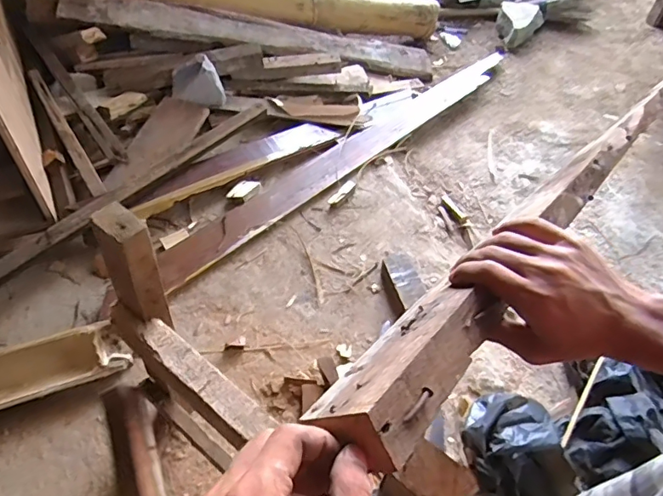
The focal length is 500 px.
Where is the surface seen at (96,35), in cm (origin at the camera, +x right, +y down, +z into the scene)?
(-59.7, -54.1, 127.8)

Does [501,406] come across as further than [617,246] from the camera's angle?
No

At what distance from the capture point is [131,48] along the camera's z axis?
1355 mm

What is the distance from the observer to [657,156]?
141.5 cm

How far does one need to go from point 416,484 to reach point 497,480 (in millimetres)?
448

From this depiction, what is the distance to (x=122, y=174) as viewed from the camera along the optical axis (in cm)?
112.9

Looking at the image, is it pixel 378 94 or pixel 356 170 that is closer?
pixel 356 170

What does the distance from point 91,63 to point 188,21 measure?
286 mm

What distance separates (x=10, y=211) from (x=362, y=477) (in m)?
1.062

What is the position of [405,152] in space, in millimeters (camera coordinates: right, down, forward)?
(198, -256, 1349)

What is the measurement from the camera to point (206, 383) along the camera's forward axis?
56.5 cm

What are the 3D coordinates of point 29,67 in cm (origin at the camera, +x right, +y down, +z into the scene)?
(-77.9, -46.5, 129.8)

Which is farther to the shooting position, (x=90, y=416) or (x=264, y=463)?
(x=90, y=416)

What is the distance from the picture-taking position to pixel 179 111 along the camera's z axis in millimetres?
1274

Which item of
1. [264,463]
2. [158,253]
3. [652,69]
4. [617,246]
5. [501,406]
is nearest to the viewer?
[264,463]

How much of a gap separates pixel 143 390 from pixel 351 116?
0.857 m

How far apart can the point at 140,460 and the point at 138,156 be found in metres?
0.733

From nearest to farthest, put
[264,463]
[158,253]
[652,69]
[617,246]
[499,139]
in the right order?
1. [264,463]
2. [158,253]
3. [617,246]
4. [499,139]
5. [652,69]

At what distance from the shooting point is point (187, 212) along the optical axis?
1129mm

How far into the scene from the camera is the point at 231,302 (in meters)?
0.982

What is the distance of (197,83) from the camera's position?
4.186 ft

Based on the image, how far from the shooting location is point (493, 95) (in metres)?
1.538

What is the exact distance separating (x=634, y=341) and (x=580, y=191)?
0.306m
